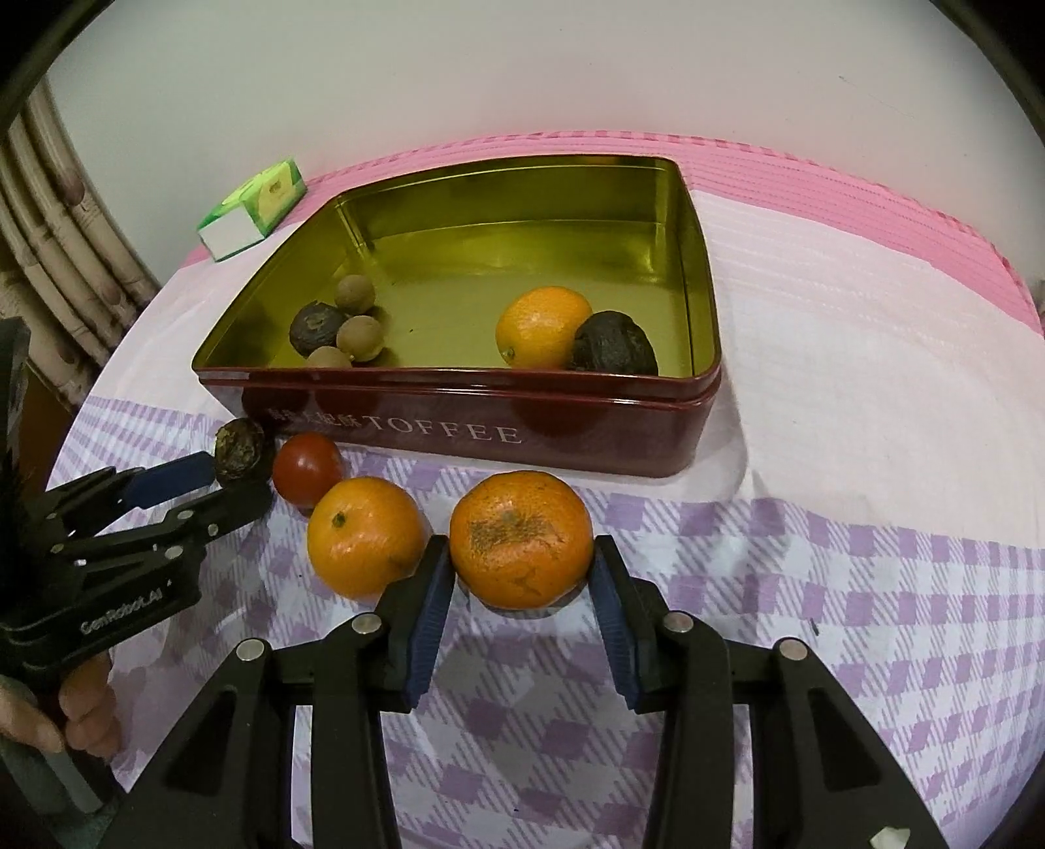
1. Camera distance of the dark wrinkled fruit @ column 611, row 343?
12.5cm
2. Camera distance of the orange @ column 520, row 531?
10.4cm
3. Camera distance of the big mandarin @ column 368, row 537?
11.3cm
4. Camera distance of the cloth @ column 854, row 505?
11.5cm
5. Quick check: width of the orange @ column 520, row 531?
4.0cm
